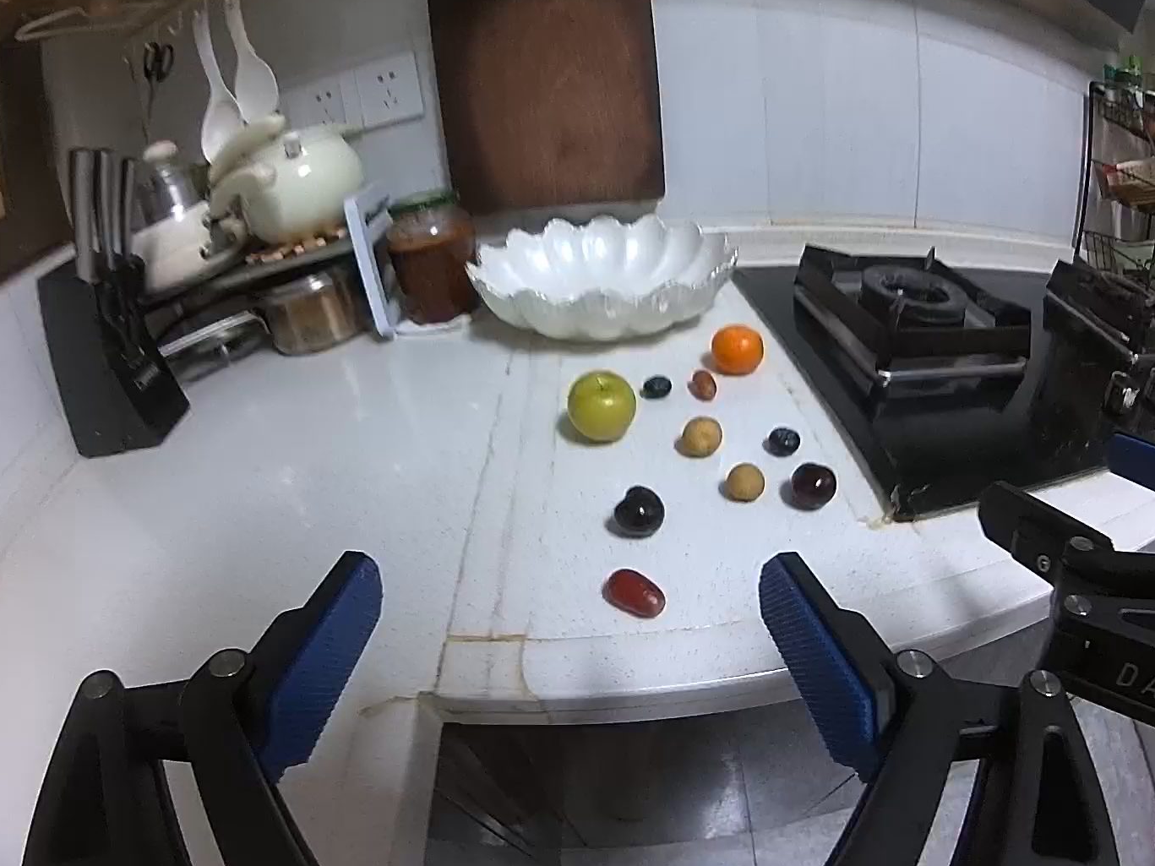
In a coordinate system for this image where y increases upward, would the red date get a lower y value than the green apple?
yes
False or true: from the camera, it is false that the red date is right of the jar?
false
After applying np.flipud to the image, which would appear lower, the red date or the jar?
the jar
